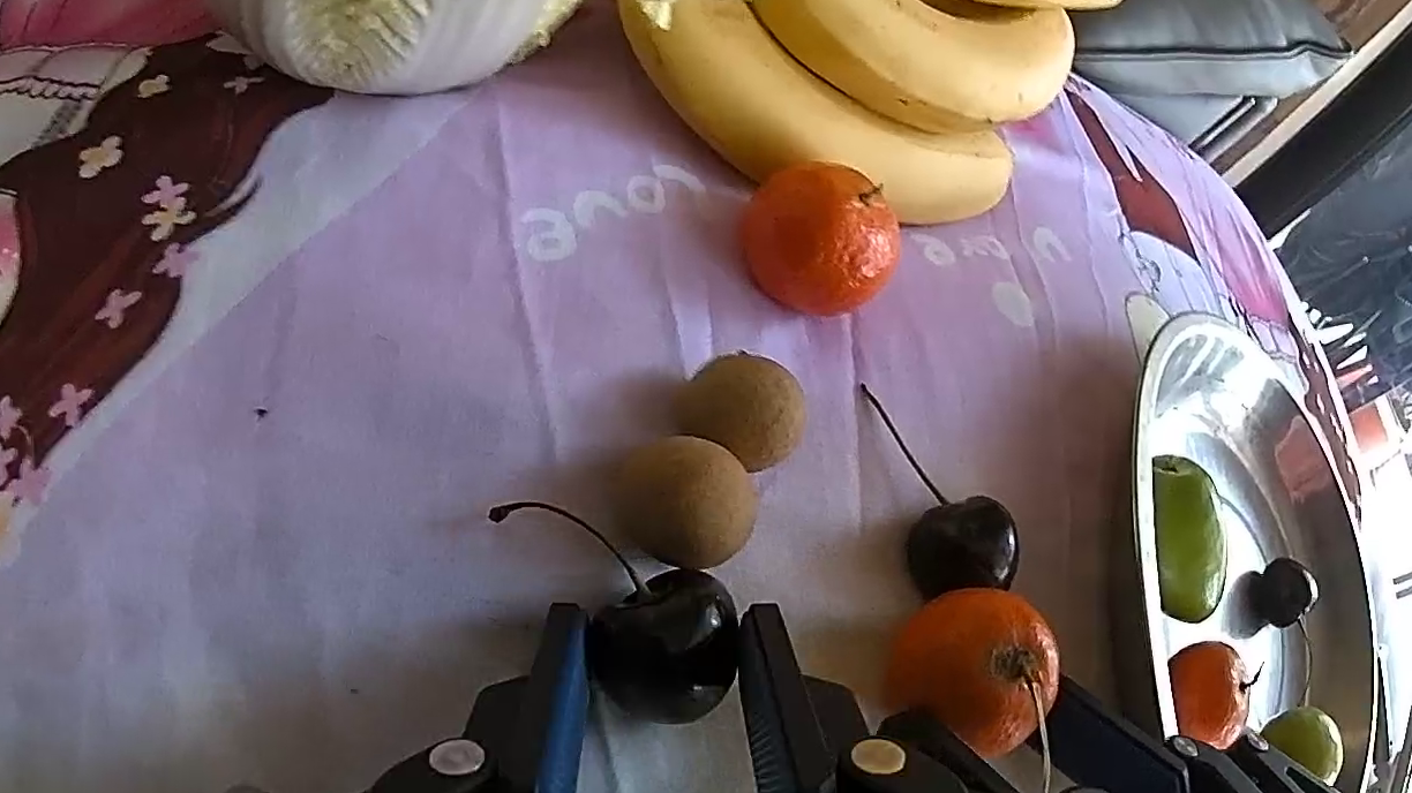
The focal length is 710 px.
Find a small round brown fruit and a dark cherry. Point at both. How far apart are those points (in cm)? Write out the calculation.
Small round brown fruit: at (740, 403), depth ~ 13.9 cm
Dark cherry: at (662, 648), depth ~ 11.5 cm
Gap across the image ~ 4.5 cm
Depth gap = 13.9 - 11.5 = 2.4 cm
Total distance = sqrt(gap across the image**2 + depth gap**2) = sqrt(4.5**2 + 2.4**2) = 5.1 cm
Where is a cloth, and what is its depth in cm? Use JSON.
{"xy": [137, 408], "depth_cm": 11.4}
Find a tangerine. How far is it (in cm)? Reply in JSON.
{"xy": [823, 247], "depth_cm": 15.9}
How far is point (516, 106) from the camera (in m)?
0.172
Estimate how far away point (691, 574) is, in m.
0.126
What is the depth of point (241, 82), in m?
0.150
